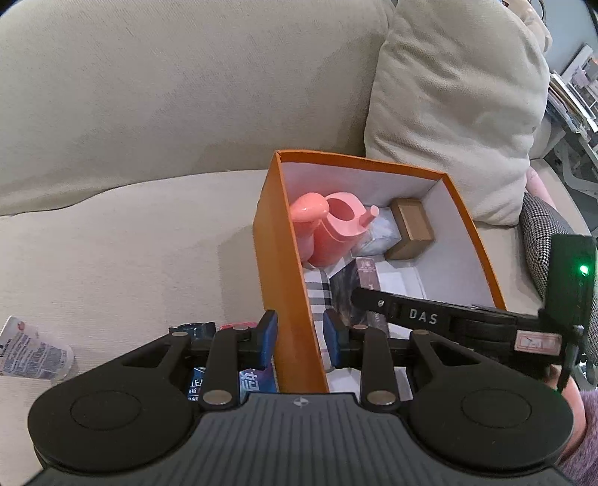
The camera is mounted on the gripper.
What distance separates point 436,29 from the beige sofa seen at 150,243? 0.428 m
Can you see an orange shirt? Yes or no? No
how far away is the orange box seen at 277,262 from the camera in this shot 0.229 m
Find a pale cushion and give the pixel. 456,112
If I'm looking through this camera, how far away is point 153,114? 0.276 m
